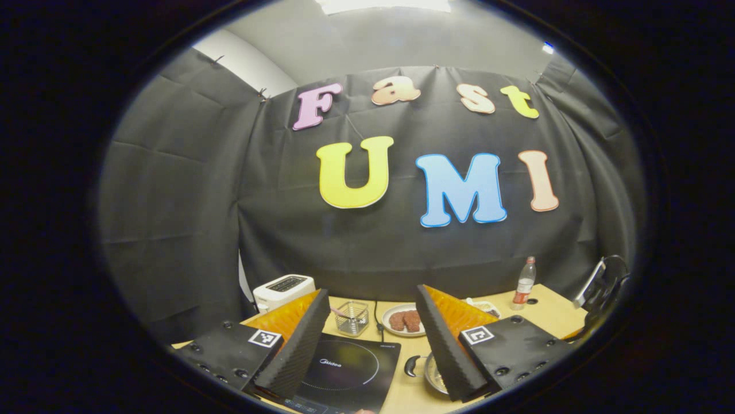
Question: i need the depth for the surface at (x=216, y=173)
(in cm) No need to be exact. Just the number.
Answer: 72

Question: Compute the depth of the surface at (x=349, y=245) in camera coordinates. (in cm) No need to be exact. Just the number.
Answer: 75

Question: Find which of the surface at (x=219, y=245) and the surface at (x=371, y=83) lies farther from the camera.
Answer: surface at (x=371, y=83)

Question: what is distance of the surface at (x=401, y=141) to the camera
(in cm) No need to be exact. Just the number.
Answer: 73

